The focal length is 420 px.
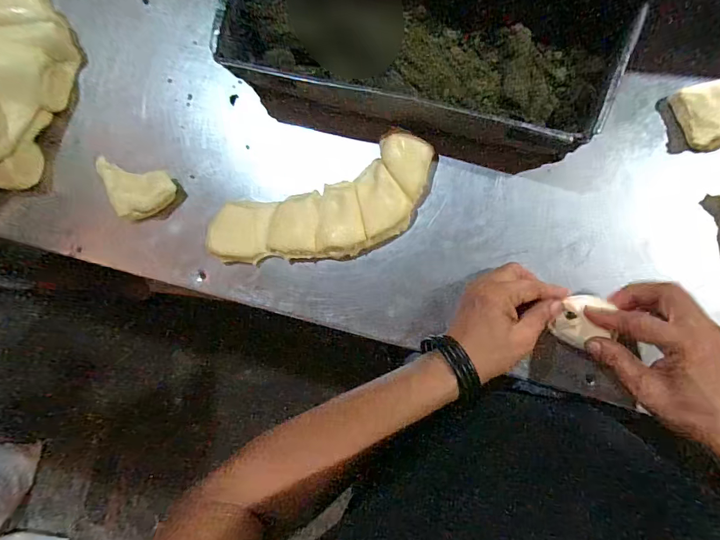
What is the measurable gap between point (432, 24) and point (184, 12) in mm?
280

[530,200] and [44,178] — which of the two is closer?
[530,200]

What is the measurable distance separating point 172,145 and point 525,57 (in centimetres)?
36.4

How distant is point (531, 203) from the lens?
40.5cm

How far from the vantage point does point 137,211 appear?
1.507ft

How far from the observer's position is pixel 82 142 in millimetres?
476

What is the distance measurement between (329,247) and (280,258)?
6.0cm

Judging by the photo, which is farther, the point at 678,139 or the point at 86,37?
the point at 86,37

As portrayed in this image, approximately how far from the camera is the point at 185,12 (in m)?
0.484

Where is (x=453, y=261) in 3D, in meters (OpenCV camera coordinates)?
(0.095, -0.009, 0.419)

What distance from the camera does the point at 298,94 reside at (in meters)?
0.436

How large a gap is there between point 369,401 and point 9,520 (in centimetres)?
172.6

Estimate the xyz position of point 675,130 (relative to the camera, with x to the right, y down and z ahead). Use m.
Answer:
(0.293, -0.129, 0.373)

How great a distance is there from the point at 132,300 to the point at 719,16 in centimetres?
57.8

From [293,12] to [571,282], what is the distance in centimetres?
36.8

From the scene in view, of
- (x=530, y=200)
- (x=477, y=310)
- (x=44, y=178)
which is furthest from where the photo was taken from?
(x=44, y=178)

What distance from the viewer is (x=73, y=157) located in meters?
0.484

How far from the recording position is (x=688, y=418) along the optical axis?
28.0 cm

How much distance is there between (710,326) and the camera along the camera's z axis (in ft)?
0.962

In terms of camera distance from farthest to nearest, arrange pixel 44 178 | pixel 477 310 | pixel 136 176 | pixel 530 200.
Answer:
pixel 44 178, pixel 136 176, pixel 530 200, pixel 477 310

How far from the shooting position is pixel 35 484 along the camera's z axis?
147.6 centimetres

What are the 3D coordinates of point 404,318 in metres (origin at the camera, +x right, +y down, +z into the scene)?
(0.046, 0.049, 0.425)

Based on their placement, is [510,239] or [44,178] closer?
[510,239]
